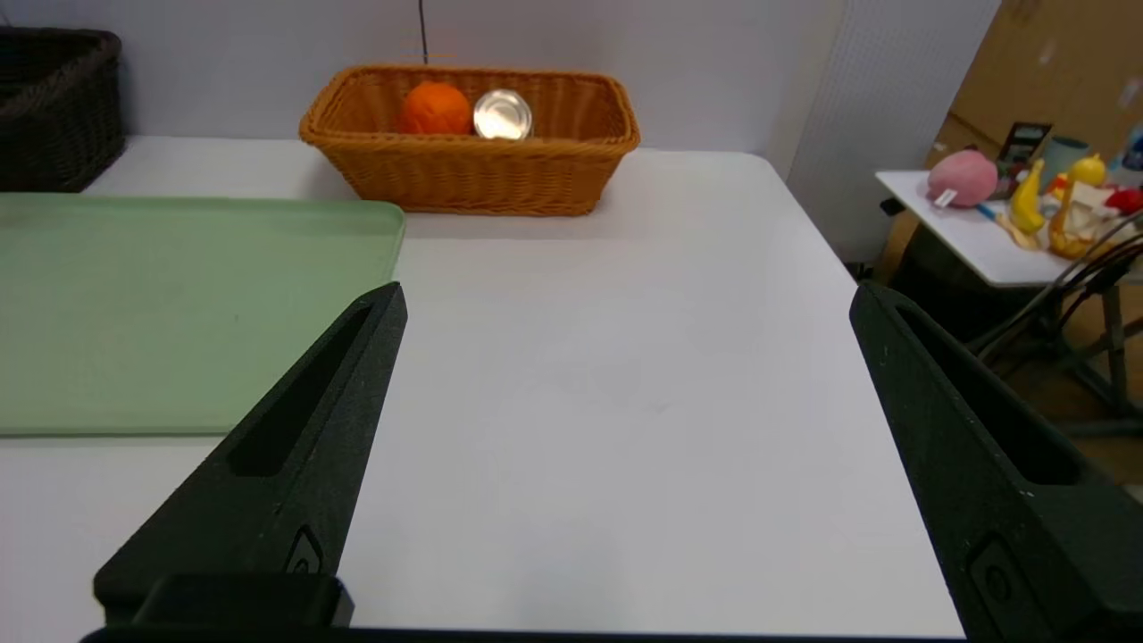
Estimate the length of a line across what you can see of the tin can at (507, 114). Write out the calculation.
Physical size ~ 5.8 cm
Opposite edges: (473, 114), (531, 114)
Size in pixels = 531 - 473 = 58 px
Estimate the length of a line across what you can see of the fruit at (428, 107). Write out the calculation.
Physical size ~ 6.6 cm
Opposite edges: (403, 107), (471, 108)
Size in pixels = sqrt((471 - 403)**2 + (108 - 107)**2) = 68 px
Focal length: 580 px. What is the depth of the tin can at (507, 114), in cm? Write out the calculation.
Depth = focal length * physical size / size in pixels = 580 * 5.8 / 58 = 58.0 cm
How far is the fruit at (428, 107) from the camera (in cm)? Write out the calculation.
Depth = focal length * physical size / size in pixels = 580 * 6.6 / 68 = 56.3 cm
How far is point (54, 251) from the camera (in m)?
0.455
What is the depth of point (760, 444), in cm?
36.3
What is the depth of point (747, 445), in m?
0.362
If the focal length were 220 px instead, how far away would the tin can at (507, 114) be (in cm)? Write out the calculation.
Depth = focal length * physical size / size in pixels = 220 * 5.8 / 58 = 22.0 cm
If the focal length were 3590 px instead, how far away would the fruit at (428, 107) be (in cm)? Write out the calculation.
Depth = focal length * physical size / size in pixels = 3590 * 6.6 / 68 = 348.4 cm
